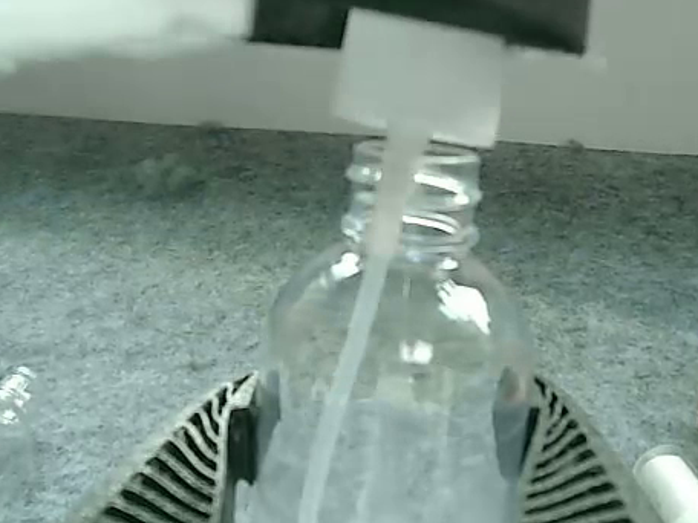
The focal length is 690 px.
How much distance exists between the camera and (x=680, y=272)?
1.035 feet

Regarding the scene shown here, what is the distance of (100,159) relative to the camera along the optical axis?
1.521 ft

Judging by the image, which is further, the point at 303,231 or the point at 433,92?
the point at 303,231

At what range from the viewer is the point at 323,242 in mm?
362

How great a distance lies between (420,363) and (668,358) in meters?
0.20

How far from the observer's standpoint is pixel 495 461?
110 mm

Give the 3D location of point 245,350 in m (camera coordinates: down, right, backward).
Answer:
(0.038, -0.044, -0.297)

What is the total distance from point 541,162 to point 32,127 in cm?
36.6

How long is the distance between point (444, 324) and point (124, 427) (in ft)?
0.64

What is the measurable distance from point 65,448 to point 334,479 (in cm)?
18.3

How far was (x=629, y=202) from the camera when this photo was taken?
1.199 ft

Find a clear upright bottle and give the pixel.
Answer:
[391, 347]

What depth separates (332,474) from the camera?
0.11 m

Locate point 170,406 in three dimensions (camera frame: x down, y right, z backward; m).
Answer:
(0.057, -0.070, -0.275)

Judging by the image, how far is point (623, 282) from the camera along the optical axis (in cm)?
31.4

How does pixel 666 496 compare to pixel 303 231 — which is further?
pixel 303 231

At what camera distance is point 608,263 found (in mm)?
326

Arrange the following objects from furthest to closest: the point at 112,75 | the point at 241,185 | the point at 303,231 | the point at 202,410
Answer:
the point at 112,75
the point at 241,185
the point at 303,231
the point at 202,410
